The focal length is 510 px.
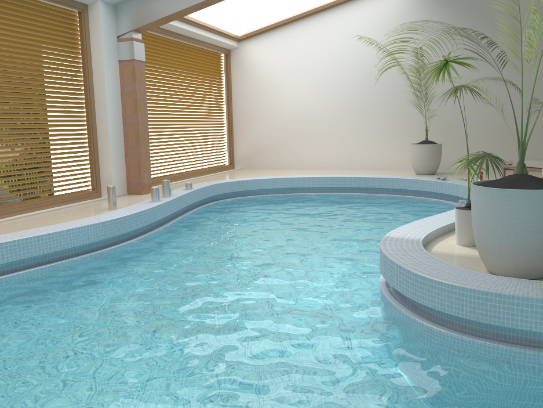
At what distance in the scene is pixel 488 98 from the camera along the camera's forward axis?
437 inches

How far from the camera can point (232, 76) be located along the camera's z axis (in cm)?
1304

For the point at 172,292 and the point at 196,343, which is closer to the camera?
the point at 196,343

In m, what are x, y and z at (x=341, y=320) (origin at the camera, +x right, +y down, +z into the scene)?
(0.49, 0.81, 3.58)

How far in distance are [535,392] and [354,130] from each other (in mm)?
10036

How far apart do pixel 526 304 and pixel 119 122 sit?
7.02 metres

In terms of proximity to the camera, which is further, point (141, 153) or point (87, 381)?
point (141, 153)

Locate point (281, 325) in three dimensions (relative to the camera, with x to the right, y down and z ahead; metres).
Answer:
(0.07, 0.83, 3.51)

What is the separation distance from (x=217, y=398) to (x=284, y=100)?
10.7m

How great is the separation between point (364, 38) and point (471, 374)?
10.3 m

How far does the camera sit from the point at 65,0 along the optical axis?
753cm

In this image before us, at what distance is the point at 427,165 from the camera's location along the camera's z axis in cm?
1061

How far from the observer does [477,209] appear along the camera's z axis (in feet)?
11.8

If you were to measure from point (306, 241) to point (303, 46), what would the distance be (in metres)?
7.59

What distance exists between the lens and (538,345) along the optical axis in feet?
10.1

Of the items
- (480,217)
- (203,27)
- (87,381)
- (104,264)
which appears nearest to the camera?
(87,381)

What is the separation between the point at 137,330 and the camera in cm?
351

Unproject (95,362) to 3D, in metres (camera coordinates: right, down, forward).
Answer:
(-1.03, 0.93, 3.05)

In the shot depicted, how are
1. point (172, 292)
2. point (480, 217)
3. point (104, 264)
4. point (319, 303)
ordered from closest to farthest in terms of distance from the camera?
point (480, 217) → point (319, 303) → point (172, 292) → point (104, 264)

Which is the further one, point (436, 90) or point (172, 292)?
point (436, 90)

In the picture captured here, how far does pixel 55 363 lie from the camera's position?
120 inches

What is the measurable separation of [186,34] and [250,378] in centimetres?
929

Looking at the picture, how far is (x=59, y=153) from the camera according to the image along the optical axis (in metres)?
7.85
